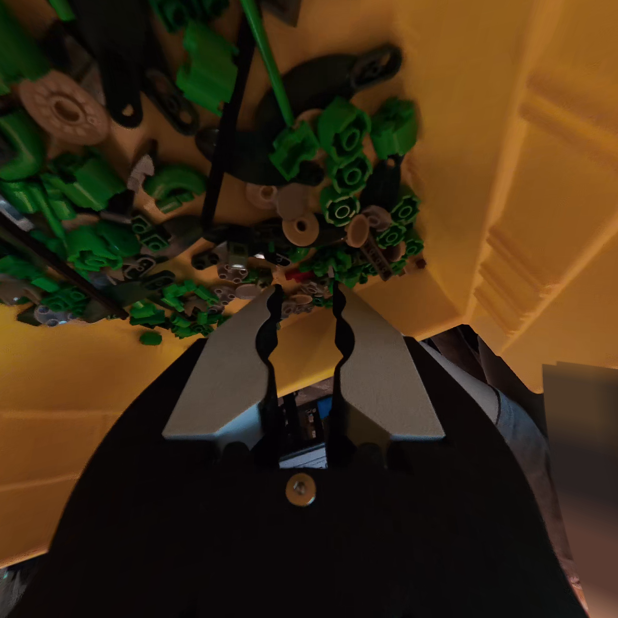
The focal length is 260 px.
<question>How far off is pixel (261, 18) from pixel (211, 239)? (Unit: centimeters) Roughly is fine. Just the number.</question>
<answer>7</answer>
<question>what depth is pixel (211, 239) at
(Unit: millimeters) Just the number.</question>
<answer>115</answer>
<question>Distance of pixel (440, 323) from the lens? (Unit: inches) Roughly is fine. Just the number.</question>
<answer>7</answer>
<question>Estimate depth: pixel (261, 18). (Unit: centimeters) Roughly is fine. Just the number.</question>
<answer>6</answer>
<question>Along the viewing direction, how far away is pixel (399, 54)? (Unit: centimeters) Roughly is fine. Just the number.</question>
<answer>7</answer>
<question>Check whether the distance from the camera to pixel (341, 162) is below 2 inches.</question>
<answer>Nope.</answer>
